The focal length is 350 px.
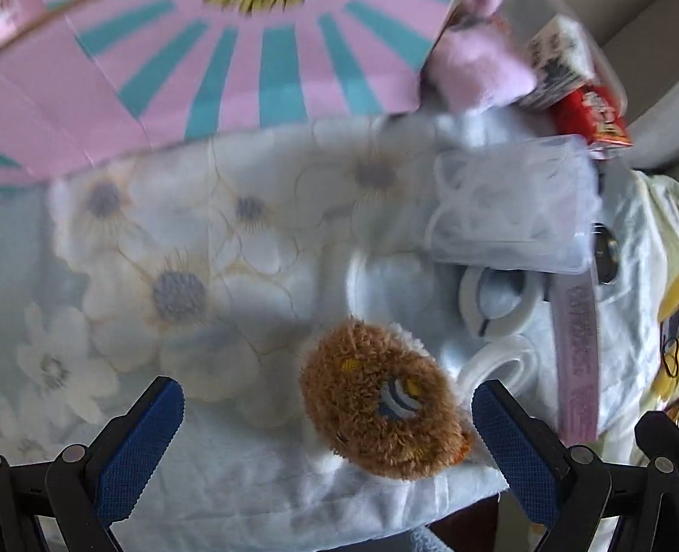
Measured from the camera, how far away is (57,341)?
0.111m

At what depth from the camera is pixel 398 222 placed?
0.136 metres

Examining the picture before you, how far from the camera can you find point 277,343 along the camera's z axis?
12.4cm

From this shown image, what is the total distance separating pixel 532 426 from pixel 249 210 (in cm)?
12.1

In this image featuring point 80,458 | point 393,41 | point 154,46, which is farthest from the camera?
point 393,41

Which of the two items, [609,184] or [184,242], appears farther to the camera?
[609,184]

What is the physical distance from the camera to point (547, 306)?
0.141 metres

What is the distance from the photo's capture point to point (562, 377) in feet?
0.418

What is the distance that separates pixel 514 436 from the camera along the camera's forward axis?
75 mm

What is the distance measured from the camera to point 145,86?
0.397ft

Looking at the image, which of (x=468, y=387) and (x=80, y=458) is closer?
(x=80, y=458)

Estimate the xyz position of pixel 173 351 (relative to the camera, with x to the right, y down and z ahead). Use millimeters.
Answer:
(-63, 28, 118)

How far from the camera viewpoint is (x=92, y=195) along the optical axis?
12.3 centimetres

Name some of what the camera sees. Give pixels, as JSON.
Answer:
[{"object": "fuzzy brown plush toy", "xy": [380, 406]}]

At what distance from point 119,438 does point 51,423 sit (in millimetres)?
88

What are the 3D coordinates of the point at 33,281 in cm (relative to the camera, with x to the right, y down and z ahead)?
(-14.1, 0.0, 11.3)

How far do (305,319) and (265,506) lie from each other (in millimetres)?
78

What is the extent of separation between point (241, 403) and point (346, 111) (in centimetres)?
12.9
